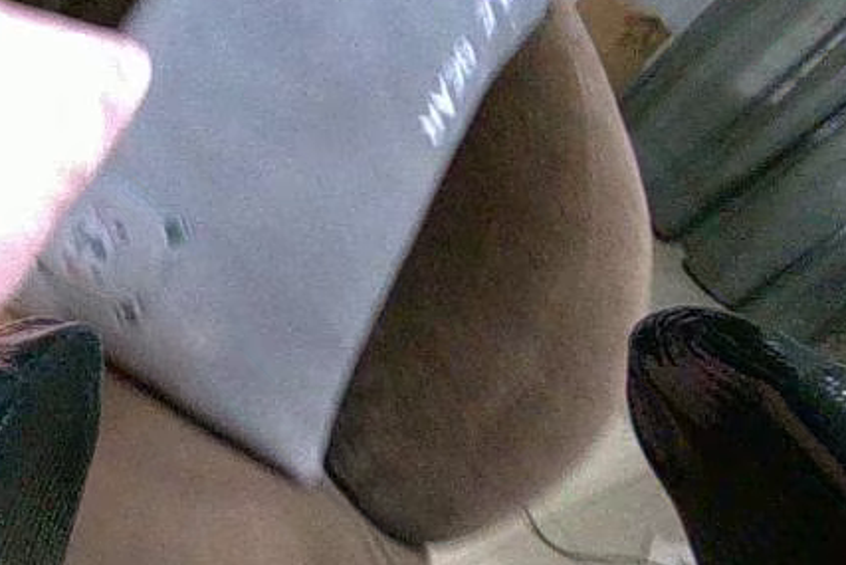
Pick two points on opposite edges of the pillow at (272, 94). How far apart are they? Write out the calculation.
Physical size ≈ 22.3 cm
Opposite edges: (129, 15), (436, 184)
Size in pixels = √((436 − 129)² + (184 − 15)²) = 350 px
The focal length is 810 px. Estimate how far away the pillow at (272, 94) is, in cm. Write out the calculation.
Distance from the camera = focal length × physical size / size in pixels = 810 × 22.3 / 350 = 51.6 cm
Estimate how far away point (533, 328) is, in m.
0.529
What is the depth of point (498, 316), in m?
0.535
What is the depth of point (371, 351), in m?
0.565
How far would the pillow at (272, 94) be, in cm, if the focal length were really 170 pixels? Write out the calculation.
Distance from the camera = focal length × physical size / size in pixels = 170 × 22.3 / 350 = 10.8 cm
